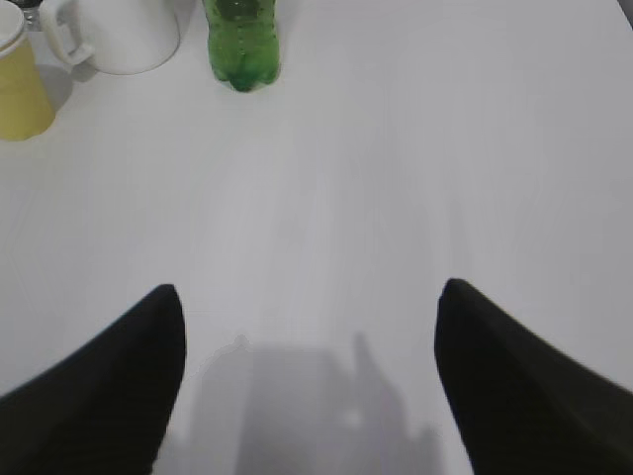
From the camera's view, if the gripper moved a little leftward, would the space between it and the handle get smaller or larger? Smaller.
From the camera's view, is it untrue that the green bottle located at [242, 32] is not to the right of the handle? Yes.
From the camera's view, to sweep the green bottle located at [242, 32] away from the gripper, do you sweep to the right? No.
